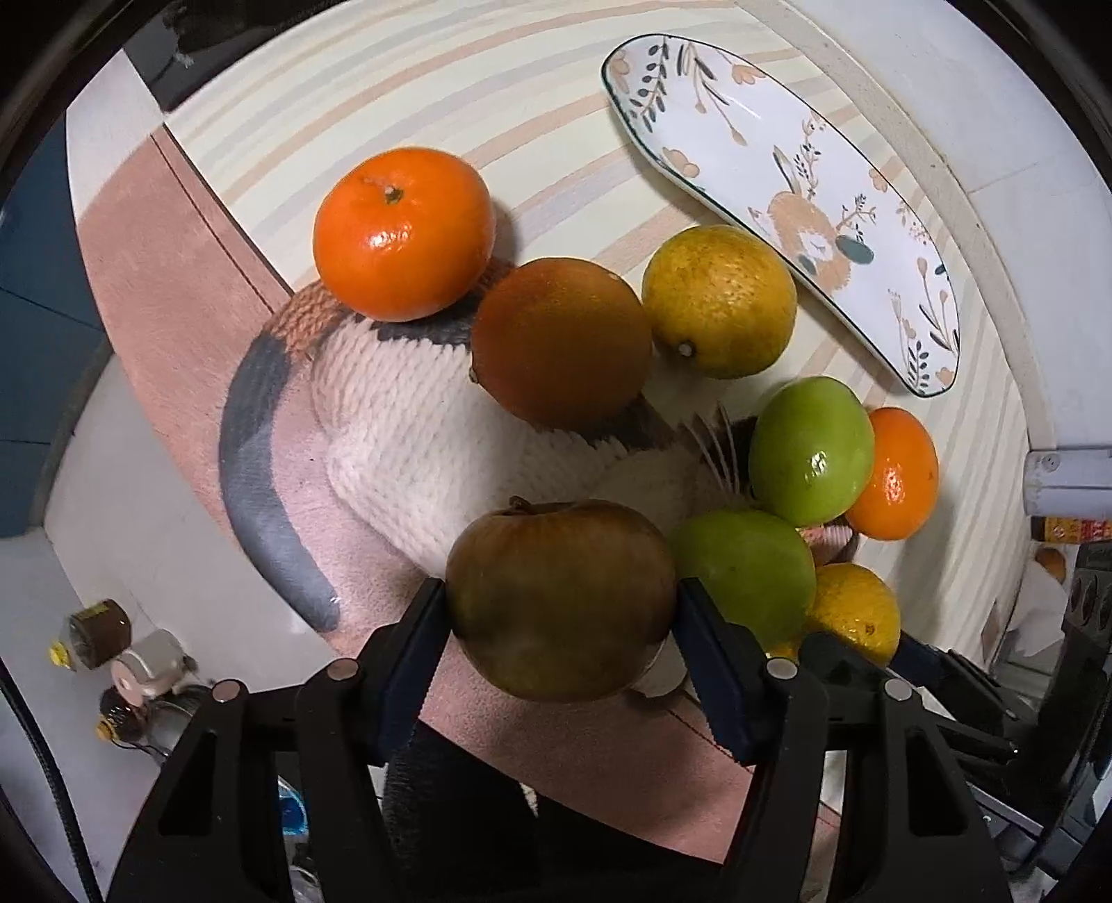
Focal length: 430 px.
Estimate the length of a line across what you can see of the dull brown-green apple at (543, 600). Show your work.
Physical size ≈ 5.9 cm
Edge pixels: (447, 598), (676, 603)
Size in the image = √((676 - 447)² + (603 - 598)²) = 229 px
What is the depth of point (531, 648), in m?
0.094
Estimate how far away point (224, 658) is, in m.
0.784
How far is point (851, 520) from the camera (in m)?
0.171
